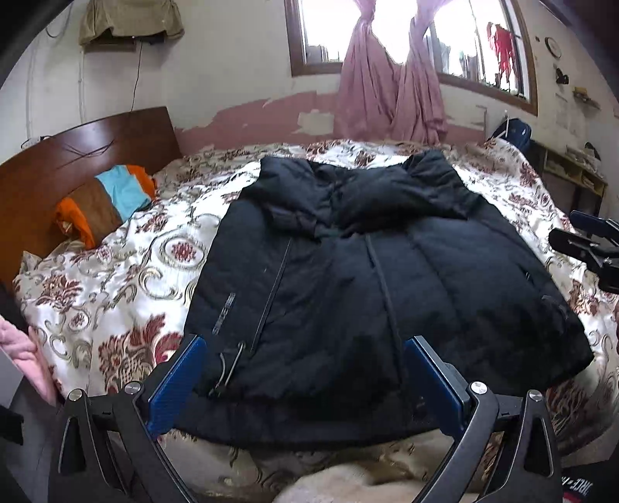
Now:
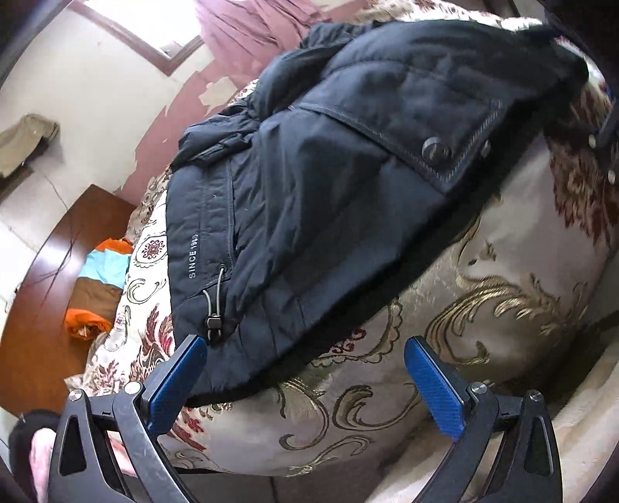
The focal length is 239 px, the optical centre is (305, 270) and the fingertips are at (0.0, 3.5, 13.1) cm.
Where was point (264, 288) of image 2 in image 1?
[273, 402]
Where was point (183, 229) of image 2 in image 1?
[226, 279]
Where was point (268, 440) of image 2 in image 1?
[210, 472]
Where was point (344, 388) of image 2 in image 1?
[279, 468]
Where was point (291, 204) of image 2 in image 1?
[326, 365]
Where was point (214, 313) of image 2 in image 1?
[223, 382]
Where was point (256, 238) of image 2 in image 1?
[280, 347]
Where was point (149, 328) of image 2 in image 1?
[149, 330]
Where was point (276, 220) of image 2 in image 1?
[305, 354]
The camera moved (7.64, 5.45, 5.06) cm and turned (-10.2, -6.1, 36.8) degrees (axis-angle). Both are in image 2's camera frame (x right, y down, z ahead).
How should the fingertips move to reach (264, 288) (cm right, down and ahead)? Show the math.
Match in image 1: (273, 402)
Lens distortion: too large to triangulate
Estimated depth ≈ 14.0 cm
Right of the camera = (x − centre x) × depth / focal length = (264 − 305) × 14.0 / 239 = -2.4 cm
Down from the camera = (y − centre y) × depth / focal length = (288 − 270) × 14.0 / 239 = 1.1 cm
Offset = (right, down, depth) − fingertips = (-2.4, 1.1, 14.0) − (0.0, 3.5, 13.1) = (-2.4, -2.4, 0.9) cm
Between the fingers? no
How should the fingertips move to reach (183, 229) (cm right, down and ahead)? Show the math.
Match in image 1: (226, 279)
Lens distortion: too large to triangulate
Estimated depth ≈ 23.6 cm
Right of the camera ≈ -13.4 cm
Down from the camera ≈ -4.5 cm
Offset = (right, down, depth) − fingertips = (-13.4, -4.5, 23.6) − (0.0, 3.5, 13.1) = (-13.4, -8.0, 10.5) cm
Between the fingers? no
